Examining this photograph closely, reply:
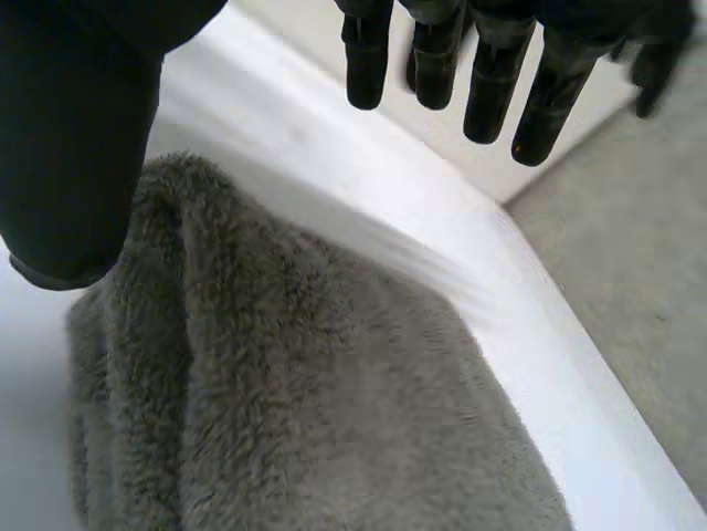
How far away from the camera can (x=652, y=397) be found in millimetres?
612

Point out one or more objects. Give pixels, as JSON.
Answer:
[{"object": "towel", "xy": [310, 408]}]

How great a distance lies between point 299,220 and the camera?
0.317 meters

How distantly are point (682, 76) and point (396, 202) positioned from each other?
63.0cm

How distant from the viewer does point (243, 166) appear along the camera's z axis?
1.036 ft

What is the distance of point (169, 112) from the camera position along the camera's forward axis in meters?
0.297

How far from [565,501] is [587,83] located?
0.701 metres

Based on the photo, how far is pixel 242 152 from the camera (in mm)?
328

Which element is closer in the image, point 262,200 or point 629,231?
point 262,200

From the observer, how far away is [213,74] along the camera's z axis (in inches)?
15.02

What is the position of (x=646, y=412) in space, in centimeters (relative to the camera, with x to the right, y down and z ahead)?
(42.1, 21.3, 61.0)

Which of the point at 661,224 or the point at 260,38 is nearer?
the point at 260,38

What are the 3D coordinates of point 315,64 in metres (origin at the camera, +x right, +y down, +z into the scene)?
(-0.048, -0.279, 0.614)

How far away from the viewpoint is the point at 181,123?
300 mm

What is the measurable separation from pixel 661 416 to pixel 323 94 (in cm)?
63.4

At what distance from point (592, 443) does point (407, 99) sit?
1.747 feet

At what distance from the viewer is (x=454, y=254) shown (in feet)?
1.617
